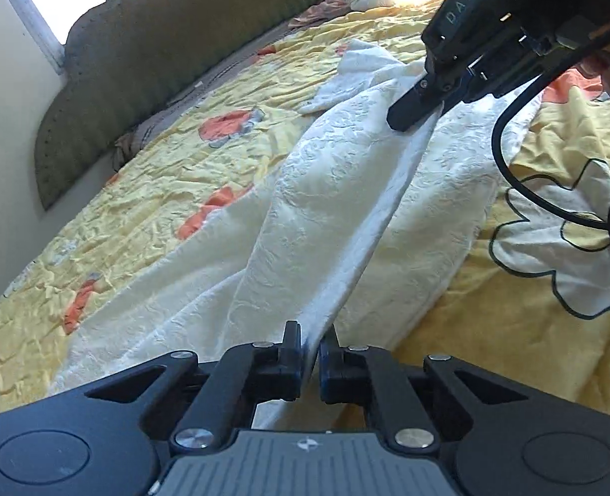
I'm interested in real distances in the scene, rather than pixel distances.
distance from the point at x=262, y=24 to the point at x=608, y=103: 1.80 metres
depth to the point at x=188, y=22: 1.40 metres
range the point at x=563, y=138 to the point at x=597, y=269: 0.12 metres
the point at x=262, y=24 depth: 1.63 metres
